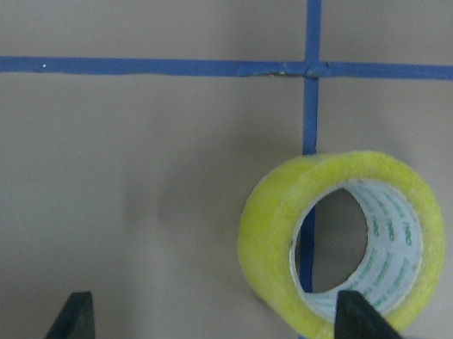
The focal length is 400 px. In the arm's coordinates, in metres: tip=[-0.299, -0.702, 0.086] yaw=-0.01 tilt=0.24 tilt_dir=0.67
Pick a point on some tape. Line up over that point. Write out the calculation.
Tape: at (396, 275)
Spot straight below the gripper: (178, 260)
Offset right in the picture ~ 0.123 m
Offset up in the picture ~ -0.008 m
Picture right, in the arm's axes = (cos(yaw), sin(yaw)) = (cos(-0.01), sin(-0.01)) = (1.000, -0.010)
Picture up, in the arm's axes = (-sin(yaw), cos(yaw)) = (0.010, 1.000)
Move = offset right * picture right + offset up * picture up = 0.123 * (1.000, -0.010) + (-0.008) * (0.010, 1.000) = (0.123, -0.009) m
Goal = tip + move = (-0.299, -0.702) + (0.123, -0.009) = (-0.176, -0.711) m
Length of the move = sqrt(0.123**2 + (-0.009)**2) = 0.123 m
Lined up already (within 0.02 m)? 0.123 >= 0.02, so no
